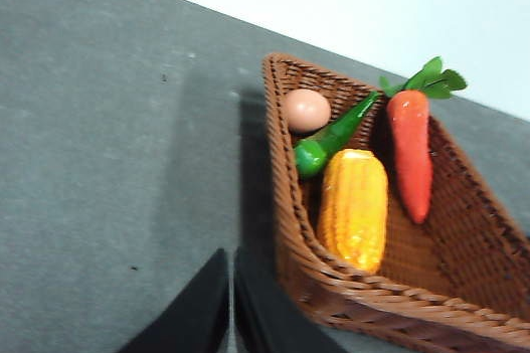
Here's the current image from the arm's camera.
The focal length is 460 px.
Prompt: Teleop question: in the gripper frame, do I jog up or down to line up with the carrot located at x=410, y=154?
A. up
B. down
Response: B.

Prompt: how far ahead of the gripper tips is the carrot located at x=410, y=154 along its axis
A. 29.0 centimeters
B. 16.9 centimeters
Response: A.

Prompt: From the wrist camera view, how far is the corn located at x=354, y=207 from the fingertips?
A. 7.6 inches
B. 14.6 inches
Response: A.

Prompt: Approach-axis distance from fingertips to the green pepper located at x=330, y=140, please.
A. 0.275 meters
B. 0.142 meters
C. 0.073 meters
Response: A.

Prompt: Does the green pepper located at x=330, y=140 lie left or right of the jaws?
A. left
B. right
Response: B.

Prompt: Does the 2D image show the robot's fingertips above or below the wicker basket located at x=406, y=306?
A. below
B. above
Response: B.

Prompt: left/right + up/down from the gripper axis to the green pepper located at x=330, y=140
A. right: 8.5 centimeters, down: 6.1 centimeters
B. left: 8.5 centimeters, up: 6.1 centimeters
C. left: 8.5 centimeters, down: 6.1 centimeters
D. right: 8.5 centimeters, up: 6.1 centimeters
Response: A.

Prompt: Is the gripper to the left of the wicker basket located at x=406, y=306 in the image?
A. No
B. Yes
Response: B.

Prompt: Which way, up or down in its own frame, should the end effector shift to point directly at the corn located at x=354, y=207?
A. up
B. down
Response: B.

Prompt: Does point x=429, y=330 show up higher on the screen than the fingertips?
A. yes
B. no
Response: B.

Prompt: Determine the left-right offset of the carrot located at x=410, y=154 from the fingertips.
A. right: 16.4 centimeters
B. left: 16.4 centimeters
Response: A.

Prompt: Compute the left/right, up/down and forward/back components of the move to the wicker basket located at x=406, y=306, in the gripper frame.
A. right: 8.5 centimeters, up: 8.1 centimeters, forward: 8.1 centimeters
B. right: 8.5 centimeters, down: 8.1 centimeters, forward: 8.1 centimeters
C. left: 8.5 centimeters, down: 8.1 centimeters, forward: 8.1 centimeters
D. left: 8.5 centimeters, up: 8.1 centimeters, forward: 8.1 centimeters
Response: B.

